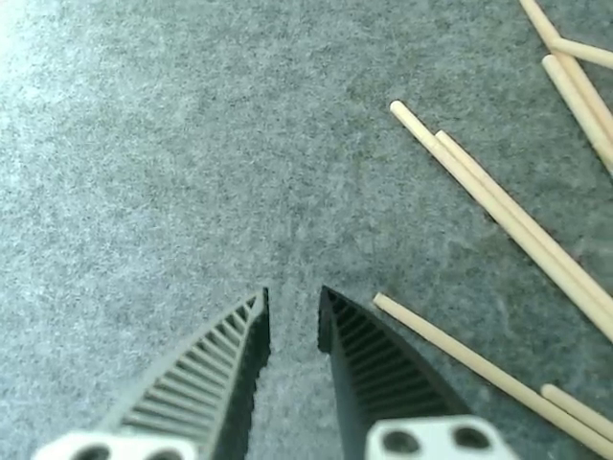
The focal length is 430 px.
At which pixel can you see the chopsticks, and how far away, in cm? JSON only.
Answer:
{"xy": [498, 214], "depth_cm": 16.9}

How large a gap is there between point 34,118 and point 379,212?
172 millimetres

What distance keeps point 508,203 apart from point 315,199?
0.250ft

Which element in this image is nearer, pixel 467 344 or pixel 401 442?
pixel 401 442

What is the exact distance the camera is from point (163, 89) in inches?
8.11

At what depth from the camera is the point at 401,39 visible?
19.6cm

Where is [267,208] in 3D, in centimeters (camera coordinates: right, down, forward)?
(-1.6, -0.9, 18.6)

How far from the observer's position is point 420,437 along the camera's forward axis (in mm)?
74

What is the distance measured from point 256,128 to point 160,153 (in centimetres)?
4.6

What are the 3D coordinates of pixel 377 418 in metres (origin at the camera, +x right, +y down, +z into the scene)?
(0.014, 0.036, 0.084)

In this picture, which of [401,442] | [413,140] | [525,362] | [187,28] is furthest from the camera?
[187,28]

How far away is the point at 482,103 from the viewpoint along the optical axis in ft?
0.605

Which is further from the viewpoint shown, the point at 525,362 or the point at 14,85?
the point at 14,85

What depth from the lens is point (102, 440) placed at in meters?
0.072

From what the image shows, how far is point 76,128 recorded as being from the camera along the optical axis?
0.680 ft

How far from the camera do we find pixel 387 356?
0.337ft

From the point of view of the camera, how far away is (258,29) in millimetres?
207

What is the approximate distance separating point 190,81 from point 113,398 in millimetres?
143
